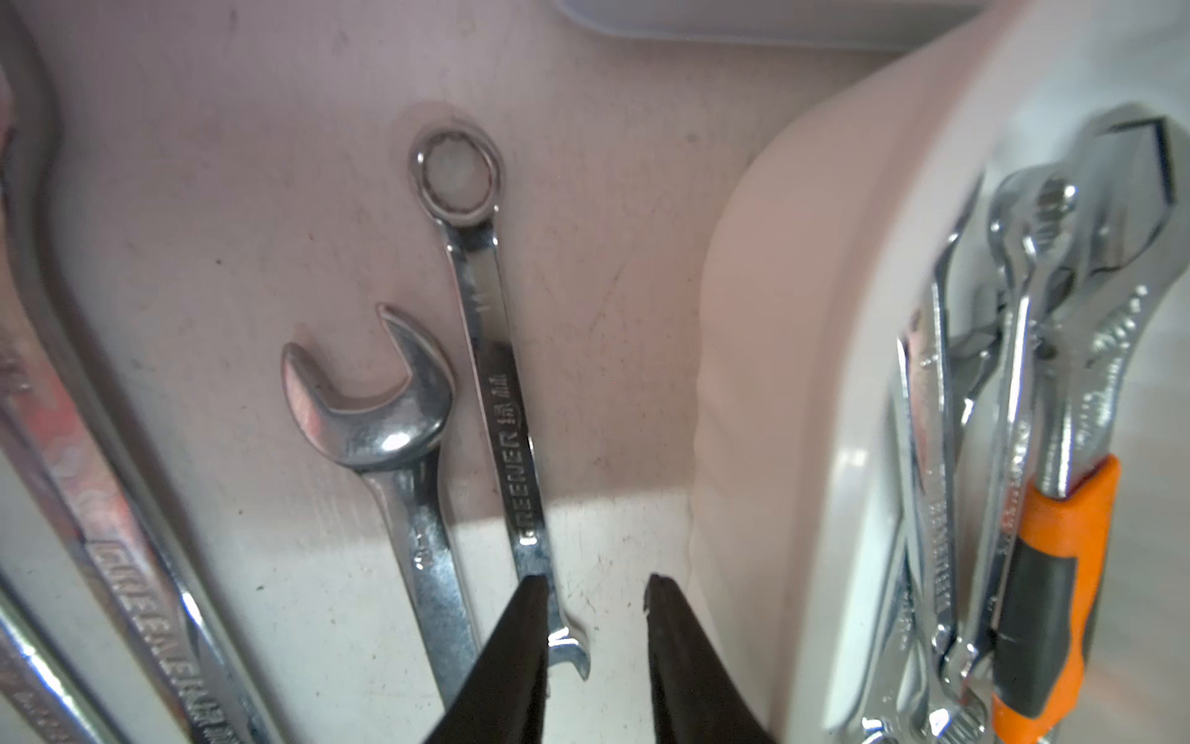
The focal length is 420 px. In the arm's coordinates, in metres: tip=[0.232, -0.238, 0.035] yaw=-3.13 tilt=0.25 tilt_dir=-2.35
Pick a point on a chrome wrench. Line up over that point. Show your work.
Chrome wrench: at (167, 593)
Going straight down, the gripper lands at: (579, 528)
Error right in the picture ≈ -0.101 m
Error up in the picture ≈ -0.001 m
Picture right, in the arm's axes = (cos(yaw), sin(yaw)) = (cos(-3.13), sin(-3.13)) = (-1.000, -0.012)
Picture up, in the arm's axes = (-sin(yaw), cos(yaw)) = (0.012, -1.000)
Move = error right * picture right + error up * picture up = -0.101 * (-1.000, -0.012) + (-0.001) * (0.012, -1.000) = (0.101, 0.002) m
Target = tip + move = (0.232, -0.238) + (0.101, 0.002) = (0.333, -0.236) m
Distance to move = sqrt(0.101^2 + 0.002^2) = 0.101 m
Lined up before the move (within 0.02 m)? 0.101 >= 0.02, so no
